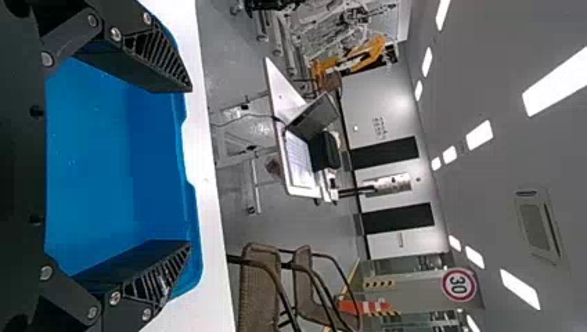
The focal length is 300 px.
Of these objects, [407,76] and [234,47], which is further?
[407,76]

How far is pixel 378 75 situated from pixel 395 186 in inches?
119.31

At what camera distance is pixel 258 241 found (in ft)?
8.160

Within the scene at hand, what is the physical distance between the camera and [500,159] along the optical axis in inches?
170.02

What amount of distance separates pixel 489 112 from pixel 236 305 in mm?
4315

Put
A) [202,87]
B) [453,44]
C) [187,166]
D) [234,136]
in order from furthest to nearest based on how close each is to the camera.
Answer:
1. [453,44]
2. [234,136]
3. [202,87]
4. [187,166]

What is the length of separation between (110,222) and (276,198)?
2844 millimetres

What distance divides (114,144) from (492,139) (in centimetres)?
514.6

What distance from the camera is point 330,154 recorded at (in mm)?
1551

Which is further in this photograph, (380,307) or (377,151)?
(377,151)

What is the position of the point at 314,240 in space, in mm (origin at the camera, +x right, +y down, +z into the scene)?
(239, 1083, 4311)

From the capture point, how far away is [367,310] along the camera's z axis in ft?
14.491

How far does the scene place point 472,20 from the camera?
4.250 m

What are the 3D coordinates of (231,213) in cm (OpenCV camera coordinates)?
(-47.9, 35.5, 216.9)

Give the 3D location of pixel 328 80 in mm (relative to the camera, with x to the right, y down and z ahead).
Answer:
(495, -1359, 4875)

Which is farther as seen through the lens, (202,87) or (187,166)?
(202,87)

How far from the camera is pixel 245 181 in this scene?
2.486m

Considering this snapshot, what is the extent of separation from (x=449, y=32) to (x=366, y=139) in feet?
11.247

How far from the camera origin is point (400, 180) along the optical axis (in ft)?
27.069

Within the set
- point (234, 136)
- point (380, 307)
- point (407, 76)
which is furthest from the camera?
point (407, 76)

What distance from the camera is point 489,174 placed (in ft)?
15.796

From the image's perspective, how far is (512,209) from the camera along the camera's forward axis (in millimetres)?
4232

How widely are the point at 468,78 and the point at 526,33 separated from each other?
5.899 ft
